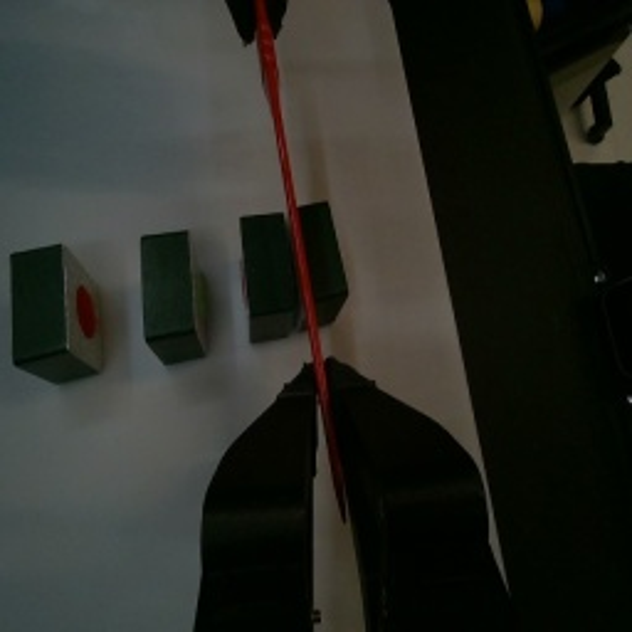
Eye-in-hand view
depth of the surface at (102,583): 16.1 cm.
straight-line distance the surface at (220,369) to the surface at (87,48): 16.0 cm.
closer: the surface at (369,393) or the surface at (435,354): The surface at (369,393).
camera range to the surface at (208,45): 22.4 cm.
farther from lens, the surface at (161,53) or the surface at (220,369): The surface at (161,53).
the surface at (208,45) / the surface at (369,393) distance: 19.6 cm.
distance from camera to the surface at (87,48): 21.4 cm.
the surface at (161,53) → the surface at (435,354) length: 20.2 cm.
